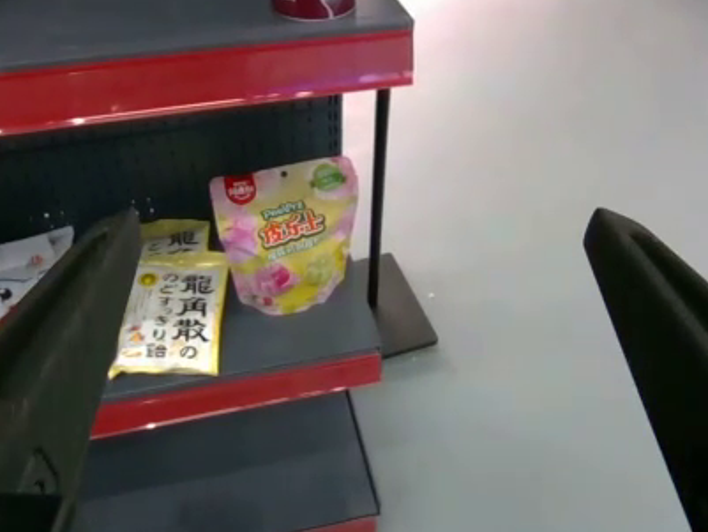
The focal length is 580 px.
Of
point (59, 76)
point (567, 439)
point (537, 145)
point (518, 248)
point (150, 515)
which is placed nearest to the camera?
point (59, 76)

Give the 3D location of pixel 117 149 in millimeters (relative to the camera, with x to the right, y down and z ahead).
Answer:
(-322, -158, 772)

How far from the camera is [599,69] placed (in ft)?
7.298

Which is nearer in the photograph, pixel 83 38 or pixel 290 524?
pixel 83 38

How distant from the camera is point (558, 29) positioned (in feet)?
7.902

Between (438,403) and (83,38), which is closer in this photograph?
(83,38)

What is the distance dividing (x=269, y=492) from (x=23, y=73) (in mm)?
872

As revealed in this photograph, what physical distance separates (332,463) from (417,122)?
4.066 ft

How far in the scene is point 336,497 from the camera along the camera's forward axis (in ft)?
3.460

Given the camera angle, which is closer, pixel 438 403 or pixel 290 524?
pixel 290 524

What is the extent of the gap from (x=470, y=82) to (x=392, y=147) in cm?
48.4

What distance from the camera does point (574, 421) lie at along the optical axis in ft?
4.177

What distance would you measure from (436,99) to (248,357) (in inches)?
61.28

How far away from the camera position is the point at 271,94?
0.412 m

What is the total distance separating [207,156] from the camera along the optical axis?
81.7 centimetres

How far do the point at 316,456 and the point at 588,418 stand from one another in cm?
59.7

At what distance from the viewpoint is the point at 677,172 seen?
6.171ft

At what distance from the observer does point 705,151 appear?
6.441 ft

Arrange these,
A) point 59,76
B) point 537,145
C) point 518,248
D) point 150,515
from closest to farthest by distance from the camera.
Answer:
point 59,76 < point 150,515 < point 518,248 < point 537,145

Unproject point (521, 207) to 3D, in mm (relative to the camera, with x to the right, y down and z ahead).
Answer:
(487, -169, 1726)

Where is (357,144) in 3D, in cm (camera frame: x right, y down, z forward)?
(1.2, -40.2, 193.0)

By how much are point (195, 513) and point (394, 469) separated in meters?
0.394

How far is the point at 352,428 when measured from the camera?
1.140 meters
